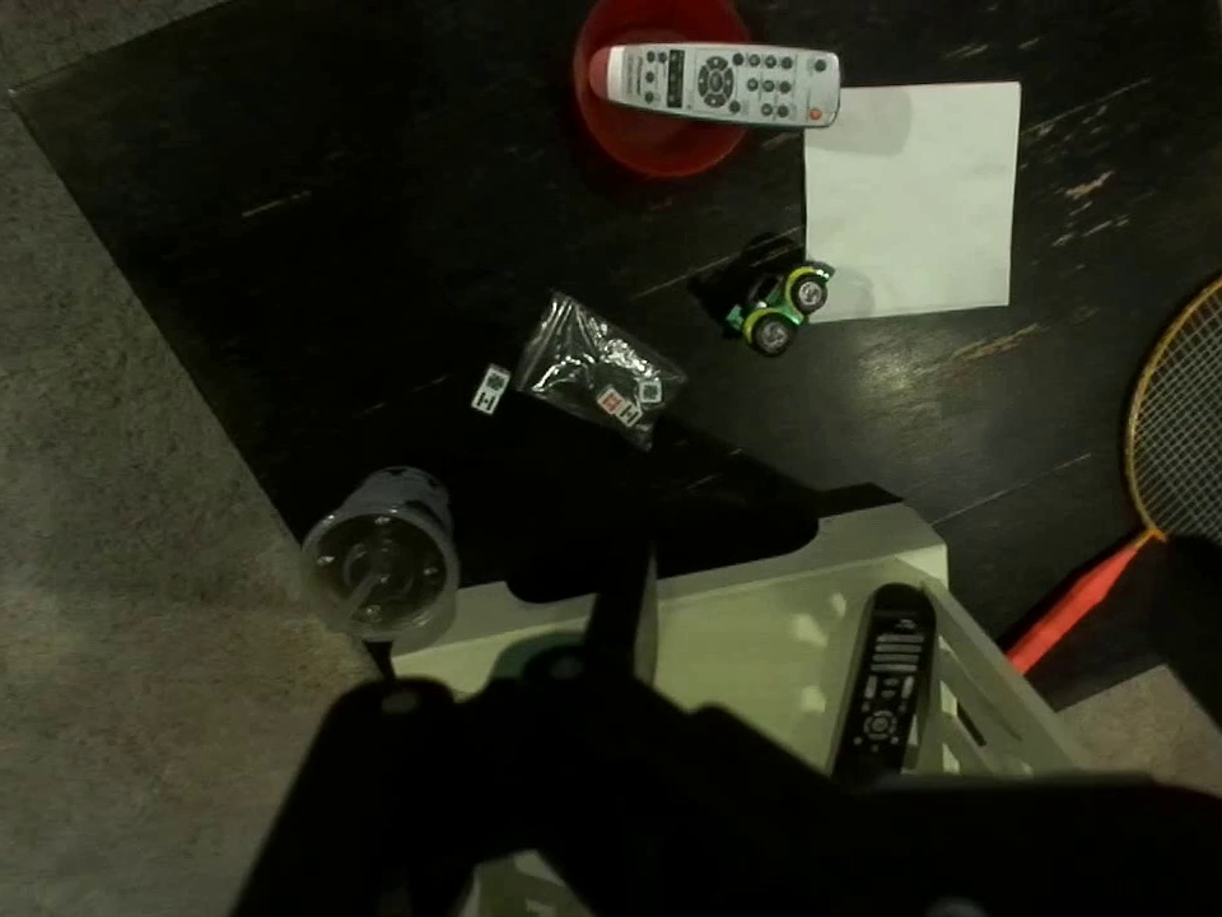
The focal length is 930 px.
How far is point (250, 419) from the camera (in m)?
0.67
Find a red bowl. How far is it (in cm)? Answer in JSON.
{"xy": [661, 153], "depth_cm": 64.6}
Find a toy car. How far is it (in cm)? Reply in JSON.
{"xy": [783, 308], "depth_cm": 66.1}
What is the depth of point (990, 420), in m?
0.79
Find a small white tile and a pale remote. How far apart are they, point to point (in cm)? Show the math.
Small white tile: at (491, 390), depth: about 68.7 cm
Pale remote: at (728, 87), depth: about 59.9 cm
Gap across the image: about 25.7 cm
Depth gap = 68.7 - 59.9 = 8.8 cm
Distance = sqrt(gap across the image^2 + depth gap^2) = sqrt(25.7^2 + 8.8^2) = 27.2 cm
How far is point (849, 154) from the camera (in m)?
0.69
